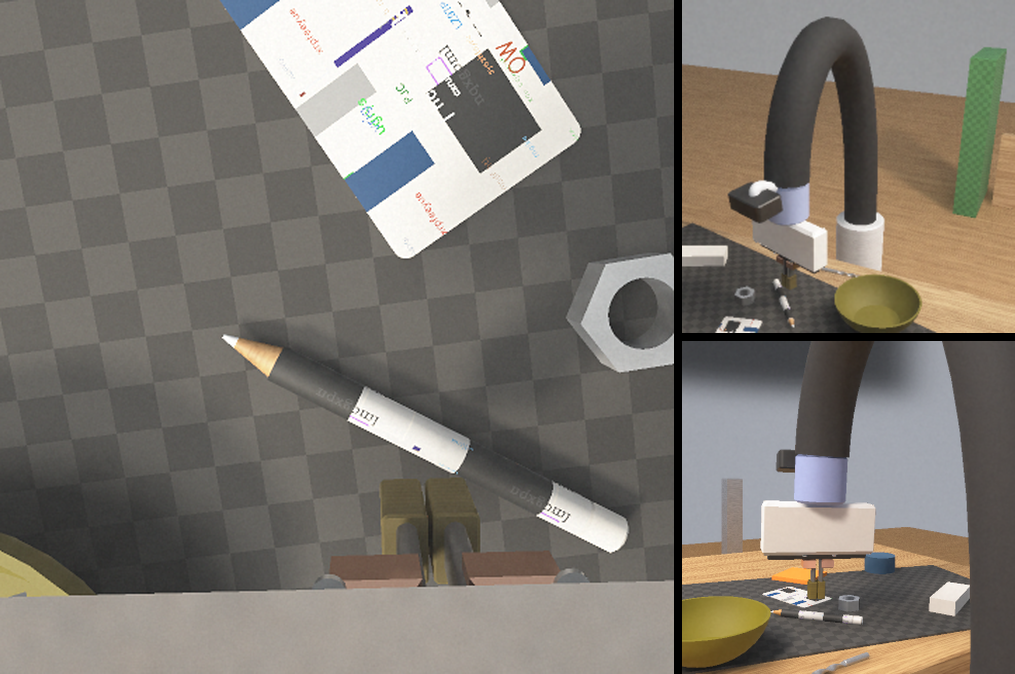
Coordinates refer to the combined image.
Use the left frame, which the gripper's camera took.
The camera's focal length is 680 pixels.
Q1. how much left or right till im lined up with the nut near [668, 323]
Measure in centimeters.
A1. I'd say 6.0 centimeters right.

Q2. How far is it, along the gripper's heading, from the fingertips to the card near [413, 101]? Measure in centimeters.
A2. About 3.1 centimeters, forward only.

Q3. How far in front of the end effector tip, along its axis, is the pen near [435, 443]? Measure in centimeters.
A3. Roughly 2.1 centimeters.

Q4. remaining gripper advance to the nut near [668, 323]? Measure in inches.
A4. Roughly 0.9 inches.

